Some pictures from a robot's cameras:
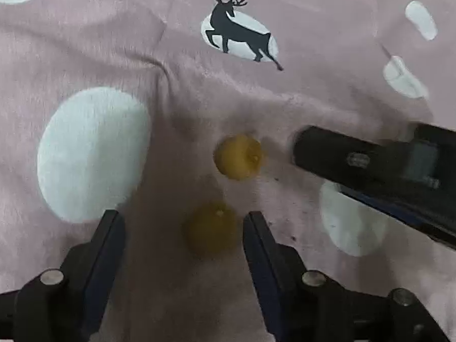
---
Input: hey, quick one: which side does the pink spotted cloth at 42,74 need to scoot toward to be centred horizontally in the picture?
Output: Right
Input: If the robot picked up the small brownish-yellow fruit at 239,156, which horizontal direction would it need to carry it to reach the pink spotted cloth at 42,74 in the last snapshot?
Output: Left
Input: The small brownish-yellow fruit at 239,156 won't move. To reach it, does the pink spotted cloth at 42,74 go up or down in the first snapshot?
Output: Down
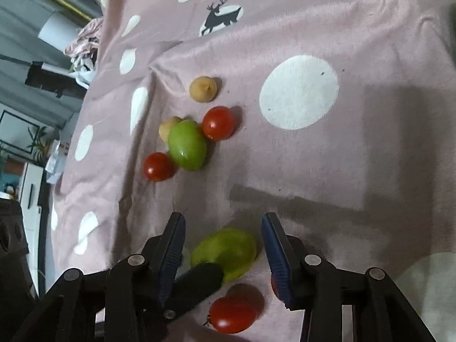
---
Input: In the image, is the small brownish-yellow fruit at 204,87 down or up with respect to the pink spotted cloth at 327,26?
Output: Down
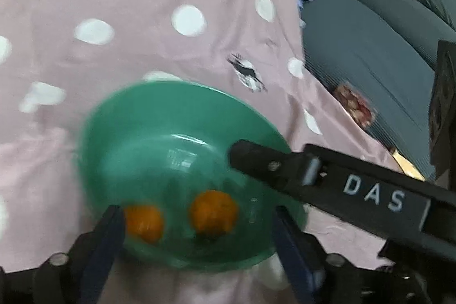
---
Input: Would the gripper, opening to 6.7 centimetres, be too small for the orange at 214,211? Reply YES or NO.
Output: NO
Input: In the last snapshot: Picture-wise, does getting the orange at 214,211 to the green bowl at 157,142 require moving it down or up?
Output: Up
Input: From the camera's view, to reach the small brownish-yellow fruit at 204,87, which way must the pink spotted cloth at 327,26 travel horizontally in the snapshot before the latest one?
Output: Left
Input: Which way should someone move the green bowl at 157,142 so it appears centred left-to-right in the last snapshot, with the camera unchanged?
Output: Right
